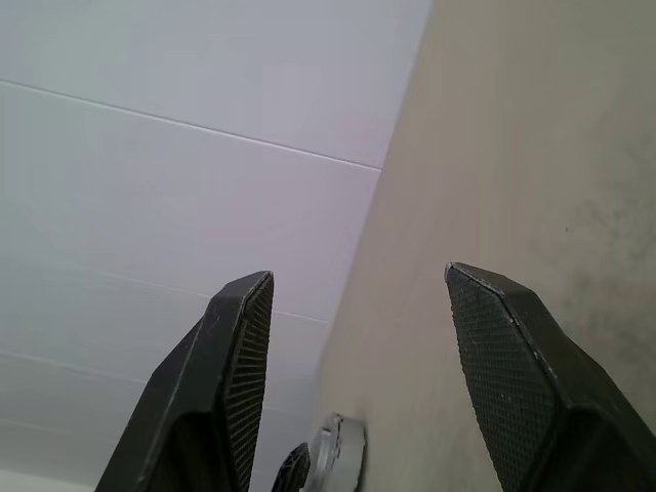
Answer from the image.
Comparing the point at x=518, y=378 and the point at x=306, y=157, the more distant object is the point at x=306, y=157.
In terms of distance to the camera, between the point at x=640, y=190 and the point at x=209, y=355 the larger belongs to the point at x=640, y=190.
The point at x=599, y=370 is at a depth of 6.4 cm.
